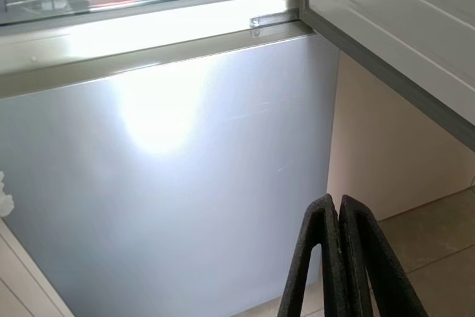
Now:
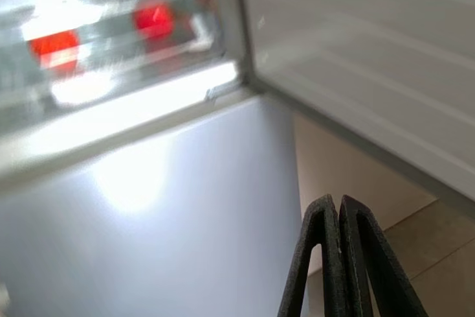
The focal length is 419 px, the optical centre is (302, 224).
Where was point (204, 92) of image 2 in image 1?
[249, 20]
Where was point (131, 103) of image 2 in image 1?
[168, 17]
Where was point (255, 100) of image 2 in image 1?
[302, 39]
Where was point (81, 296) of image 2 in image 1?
[87, 219]
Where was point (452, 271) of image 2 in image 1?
[471, 263]
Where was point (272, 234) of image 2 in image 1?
[294, 190]
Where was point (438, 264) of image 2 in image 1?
[458, 253]
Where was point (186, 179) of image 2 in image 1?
[215, 112]
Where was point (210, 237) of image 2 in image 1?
[230, 181]
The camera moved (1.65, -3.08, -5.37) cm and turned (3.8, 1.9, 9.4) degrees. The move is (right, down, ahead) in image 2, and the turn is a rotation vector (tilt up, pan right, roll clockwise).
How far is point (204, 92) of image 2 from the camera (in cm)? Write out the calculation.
Match in image 1: (249, 20)
Lens distortion: small
With the camera's turn undone = (249, 20) rotated by (-3.8, -1.9, -9.4) degrees = (207, 64)
Parallax in y = 64 - 92 = -28 px
Pixels from centre = 64 - 224 = -160 px
Depth = (focal length * move down - pixels from centre * move ahead) / parallax = (419 * (-3.08) - (-160) * (-5.37)) / (-28) = (-1290.52 - 859.2) / (-28) = -2149.72 / (-28) = 76.8 cm
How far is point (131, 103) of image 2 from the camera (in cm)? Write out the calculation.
Match in image 1: (168, 17)
Lens distortion: small
With the camera's turn undone = (168, 17) rotated by (-3.8, -1.9, -9.4) degrees = (127, 73)
Parallax in y = 73 - 103 = -30 px
Pixels from centre = 73 - 224 = -151 px
Depth = (focal length * move down - pixels from centre * move ahead) / parallax = (419 * (-3.08) - (-151) * (-5.37)) / (-30) = (-1290.52 - 810.87) / (-30) = -2101.39 / (-30) = 70.0 cm
